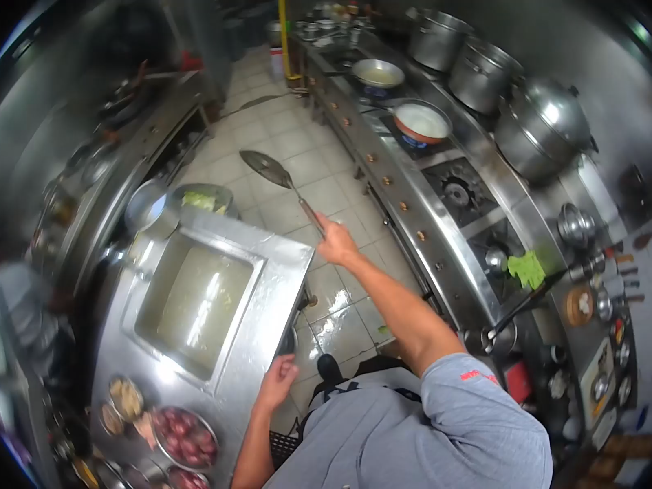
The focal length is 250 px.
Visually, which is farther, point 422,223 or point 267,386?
point 422,223

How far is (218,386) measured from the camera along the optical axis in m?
0.595

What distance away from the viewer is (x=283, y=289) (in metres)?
0.700

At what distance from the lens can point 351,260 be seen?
50.2cm

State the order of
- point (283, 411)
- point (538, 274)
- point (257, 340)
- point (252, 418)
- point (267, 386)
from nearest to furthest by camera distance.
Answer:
point (252, 418) → point (267, 386) → point (257, 340) → point (538, 274) → point (283, 411)

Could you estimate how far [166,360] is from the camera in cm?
62.8

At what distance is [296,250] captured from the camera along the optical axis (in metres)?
0.738

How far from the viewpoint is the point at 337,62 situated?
4.925 feet

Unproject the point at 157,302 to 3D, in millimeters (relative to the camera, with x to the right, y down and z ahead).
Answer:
(-604, 205, 730)

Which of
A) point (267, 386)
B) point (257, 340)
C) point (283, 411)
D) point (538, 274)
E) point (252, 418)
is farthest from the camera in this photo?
point (283, 411)

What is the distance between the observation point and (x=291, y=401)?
1276 mm

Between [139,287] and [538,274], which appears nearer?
[139,287]

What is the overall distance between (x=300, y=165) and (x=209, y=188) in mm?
845

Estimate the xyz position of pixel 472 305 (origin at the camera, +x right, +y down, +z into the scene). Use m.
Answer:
(0.599, 0.253, 0.880)

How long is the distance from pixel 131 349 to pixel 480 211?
4.814 feet

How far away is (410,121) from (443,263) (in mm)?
663

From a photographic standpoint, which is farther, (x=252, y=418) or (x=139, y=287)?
(x=139, y=287)

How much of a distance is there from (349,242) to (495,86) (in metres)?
1.006

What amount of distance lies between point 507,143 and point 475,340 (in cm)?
89.4

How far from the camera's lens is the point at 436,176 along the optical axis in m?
1.011

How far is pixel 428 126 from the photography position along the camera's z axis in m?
1.005

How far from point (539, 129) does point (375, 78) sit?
0.899 meters

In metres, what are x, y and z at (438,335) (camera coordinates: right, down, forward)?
(0.169, 0.139, 0.334)
